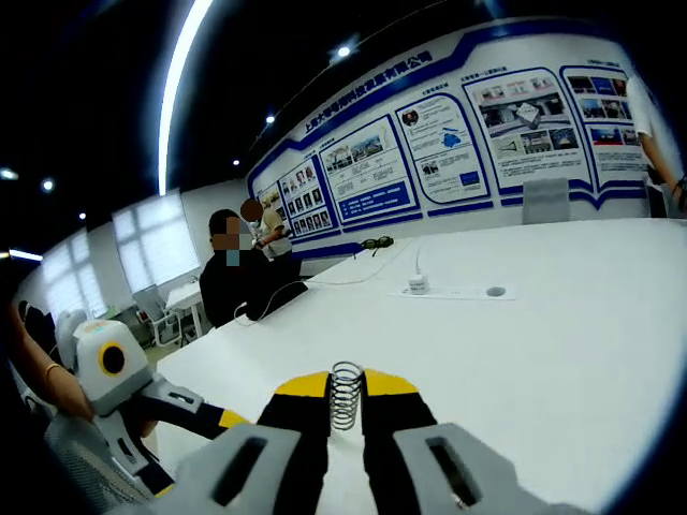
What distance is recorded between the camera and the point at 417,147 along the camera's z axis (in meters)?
1.929

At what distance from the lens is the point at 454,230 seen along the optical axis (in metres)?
2.042

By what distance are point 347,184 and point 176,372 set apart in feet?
8.812

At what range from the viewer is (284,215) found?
388.0cm

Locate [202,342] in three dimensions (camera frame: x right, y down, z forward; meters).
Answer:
(-0.436, 0.233, 0.548)

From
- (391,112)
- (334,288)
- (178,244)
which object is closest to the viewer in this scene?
(334,288)

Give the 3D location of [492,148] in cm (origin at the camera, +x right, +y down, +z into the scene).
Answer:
(124.5, -100.6, 145.5)

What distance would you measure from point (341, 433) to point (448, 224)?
2211 mm

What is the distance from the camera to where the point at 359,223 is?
285.0 cm

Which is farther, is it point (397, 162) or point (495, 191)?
point (397, 162)

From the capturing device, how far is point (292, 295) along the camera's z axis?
0.727 meters

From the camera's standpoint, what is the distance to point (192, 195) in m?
3.762

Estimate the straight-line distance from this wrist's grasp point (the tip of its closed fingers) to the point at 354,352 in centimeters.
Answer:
23.6

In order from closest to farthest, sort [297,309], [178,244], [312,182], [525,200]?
[297,309] < [525,200] < [312,182] < [178,244]

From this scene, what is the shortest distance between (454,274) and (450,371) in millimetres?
332

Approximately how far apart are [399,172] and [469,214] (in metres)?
0.837

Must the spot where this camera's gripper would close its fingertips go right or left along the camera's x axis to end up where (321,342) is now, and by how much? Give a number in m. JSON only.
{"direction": "left", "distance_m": 0.053}

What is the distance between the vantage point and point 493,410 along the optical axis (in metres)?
0.156

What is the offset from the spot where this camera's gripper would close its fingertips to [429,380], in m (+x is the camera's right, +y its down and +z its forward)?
(0.097, 0.079, 0.111)

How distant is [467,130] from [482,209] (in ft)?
2.447

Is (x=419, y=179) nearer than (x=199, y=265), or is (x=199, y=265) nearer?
(x=419, y=179)

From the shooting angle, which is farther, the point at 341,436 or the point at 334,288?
the point at 334,288

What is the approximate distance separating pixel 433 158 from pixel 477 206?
61.9cm

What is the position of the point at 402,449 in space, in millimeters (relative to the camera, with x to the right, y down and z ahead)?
(16, 53, 47)

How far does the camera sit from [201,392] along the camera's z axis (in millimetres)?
309

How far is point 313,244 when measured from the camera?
3.659 meters

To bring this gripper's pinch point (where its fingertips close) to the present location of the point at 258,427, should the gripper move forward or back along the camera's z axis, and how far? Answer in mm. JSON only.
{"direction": "back", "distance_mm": 74}
